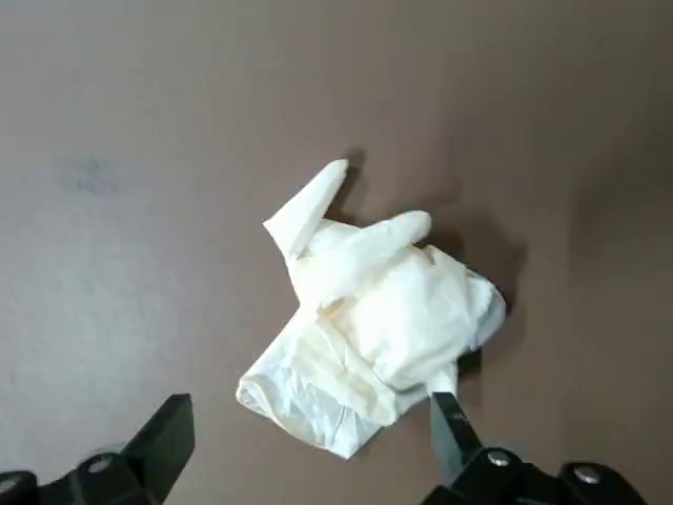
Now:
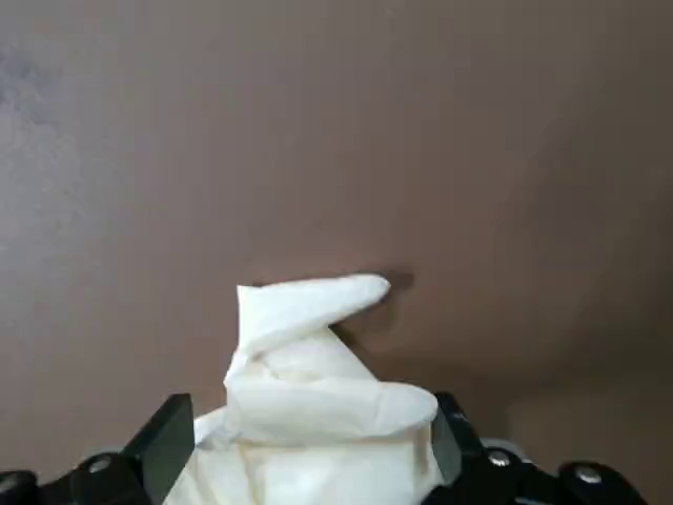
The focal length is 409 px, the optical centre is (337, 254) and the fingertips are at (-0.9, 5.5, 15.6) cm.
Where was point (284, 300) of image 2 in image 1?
[292, 208]
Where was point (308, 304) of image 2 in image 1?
[307, 201]
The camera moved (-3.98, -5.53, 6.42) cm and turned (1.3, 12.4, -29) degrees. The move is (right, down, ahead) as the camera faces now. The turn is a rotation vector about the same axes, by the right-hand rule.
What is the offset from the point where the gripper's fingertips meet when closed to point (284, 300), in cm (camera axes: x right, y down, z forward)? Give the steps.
Same point in image 1: (292, 208)
Lens distortion: small
Corrected for the turn = (292, 208) rotated by (-1.3, -12.4, 29) degrees = (230, 176)
Parallax in y = 176 − 300 = -124 px
Pixels from centre = 176 − 254 = -78 px
Depth = (focal length × move down − pixels from centre × move ahead) / parallax = (409 × (-5.53) − (-78) × 6.42) / (-124) = (-2261.77 − (-500.76)) / (-124) = -1761.01 / (-124) = 14.2 cm
Right of the camera = (x − centre x) × depth / focal length = (284 − 337) × 14.2 / 409 = -1.8 cm
Down from the camera = (y − centre y) × depth / focal length = (300 − 254) × 14.2 / 409 = 1.6 cm
From the fingertips = (right, down, depth) − fingertips = (-1.8, 1.6, 14.2) − (-0.9, 5.5, 15.6) = (-0.9, -3.9, -1.4) cm
Would closing now pinch that exact spot? no
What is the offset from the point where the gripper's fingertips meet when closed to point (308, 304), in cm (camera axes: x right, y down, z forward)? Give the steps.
Same point in image 1: (307, 201)
Lens distortion: small
Corrected for the turn = (307, 201) rotated by (-1.3, -12.4, 29) degrees = (248, 178)
Parallax in y = 178 − 304 = -126 px
Pixels from centre = 178 − 254 = -76 px
Depth = (focal length × move down − pixels from centre × move ahead) / parallax = (409 × (-5.53) − (-76) × 6.42) / (-126) = (-2261.77 − (-487.92)) / (-126) = -1773.85 / (-126) = 14.1 cm
Right of the camera = (x − centre x) × depth / focal length = (308 − 337) × 14.1 / 409 = -1.0 cm
Down from the camera = (y − centre y) × depth / focal length = (304 − 254) × 14.1 / 409 = 1.7 cm
From the fingertips = (right, down, depth) − fingertips = (-1.0, 1.7, 14.1) − (-0.9, 5.5, 15.6) = (-0.1, -3.8, -1.5) cm
Would closing now pinch that exact spot? no
